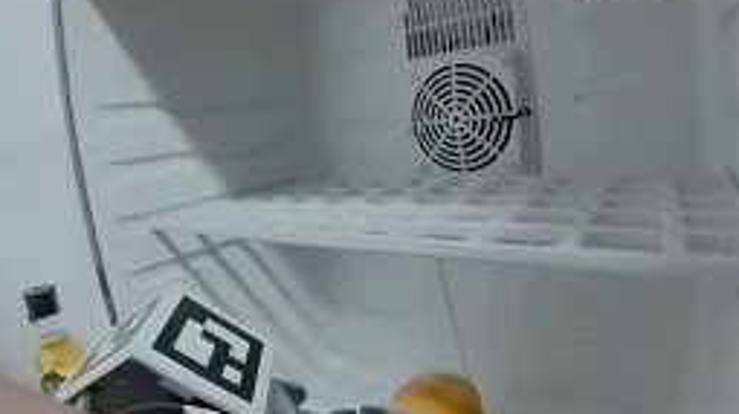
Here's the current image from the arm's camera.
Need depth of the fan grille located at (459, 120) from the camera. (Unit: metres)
0.299 m
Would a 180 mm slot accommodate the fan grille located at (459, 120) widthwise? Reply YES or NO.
YES
